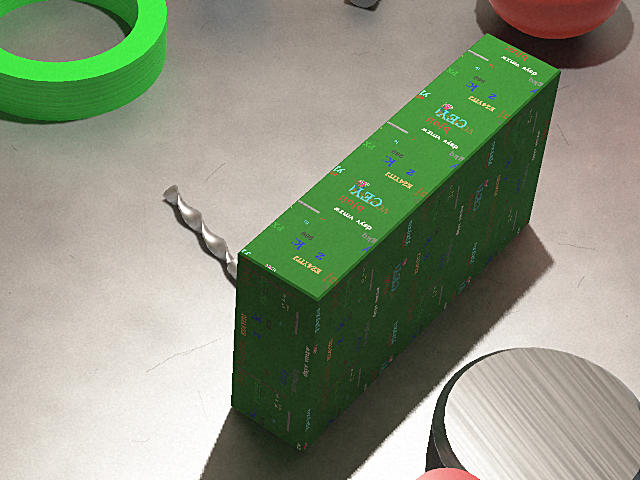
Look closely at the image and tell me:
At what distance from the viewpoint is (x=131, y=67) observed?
828 millimetres

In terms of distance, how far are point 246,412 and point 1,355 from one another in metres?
0.104

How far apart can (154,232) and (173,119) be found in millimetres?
74

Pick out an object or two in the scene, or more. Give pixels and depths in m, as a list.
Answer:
- box [388, 240]: 0.670 m

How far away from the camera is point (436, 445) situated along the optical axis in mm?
674

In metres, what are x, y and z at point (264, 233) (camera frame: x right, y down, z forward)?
(-0.020, -0.002, 0.662)

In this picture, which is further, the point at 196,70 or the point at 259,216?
the point at 196,70

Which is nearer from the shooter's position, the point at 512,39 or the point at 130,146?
the point at 130,146

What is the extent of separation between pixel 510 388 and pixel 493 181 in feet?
0.305

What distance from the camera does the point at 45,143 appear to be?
2.687 feet

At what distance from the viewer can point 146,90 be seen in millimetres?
849

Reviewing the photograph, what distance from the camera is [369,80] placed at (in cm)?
86.4

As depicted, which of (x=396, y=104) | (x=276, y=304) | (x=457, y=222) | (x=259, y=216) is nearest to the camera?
(x=276, y=304)

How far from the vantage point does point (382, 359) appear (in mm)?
729

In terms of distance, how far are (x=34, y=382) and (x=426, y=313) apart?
0.163 m

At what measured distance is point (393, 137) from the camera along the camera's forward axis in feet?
2.306

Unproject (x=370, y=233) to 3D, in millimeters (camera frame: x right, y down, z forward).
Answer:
(19, -2, 666)

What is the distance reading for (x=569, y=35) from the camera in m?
0.874
